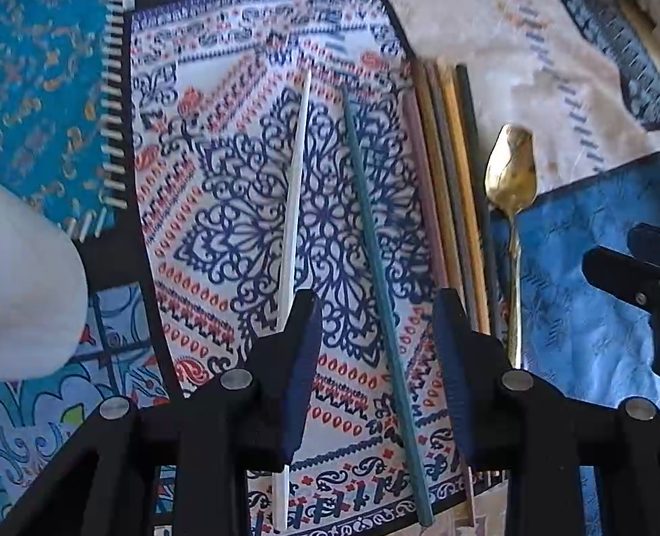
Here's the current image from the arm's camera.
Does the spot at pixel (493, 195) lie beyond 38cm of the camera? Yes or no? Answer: No
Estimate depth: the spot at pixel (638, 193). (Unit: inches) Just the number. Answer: 8.7
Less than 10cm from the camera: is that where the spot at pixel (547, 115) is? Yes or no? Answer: No
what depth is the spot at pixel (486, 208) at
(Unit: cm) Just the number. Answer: 20.4
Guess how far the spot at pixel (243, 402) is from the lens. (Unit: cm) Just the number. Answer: 8.0
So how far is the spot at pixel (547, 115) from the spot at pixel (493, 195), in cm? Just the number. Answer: 7.7
